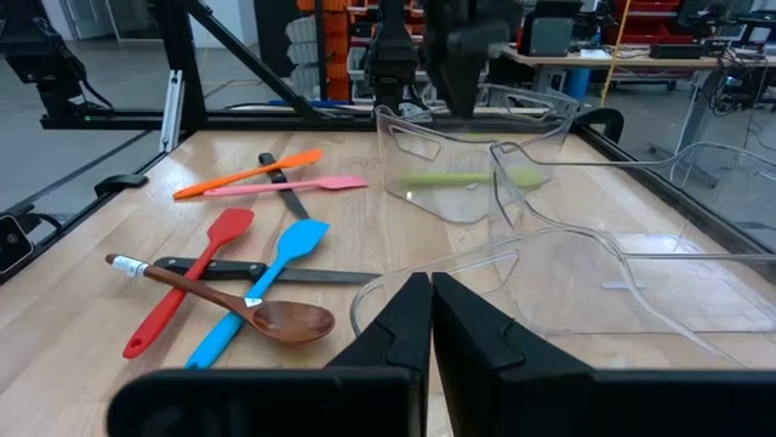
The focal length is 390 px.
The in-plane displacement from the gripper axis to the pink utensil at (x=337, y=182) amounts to 3.3in left and 3.3in down.
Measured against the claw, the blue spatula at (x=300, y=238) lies left.
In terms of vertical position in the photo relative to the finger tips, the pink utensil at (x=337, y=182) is further up.
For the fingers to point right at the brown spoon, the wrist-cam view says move down.
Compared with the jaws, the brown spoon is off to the left.
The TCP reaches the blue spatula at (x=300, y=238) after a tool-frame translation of 4.1in left, 4.0in down and 10.7in forward.
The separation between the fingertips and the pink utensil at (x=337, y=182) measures 17.4in.
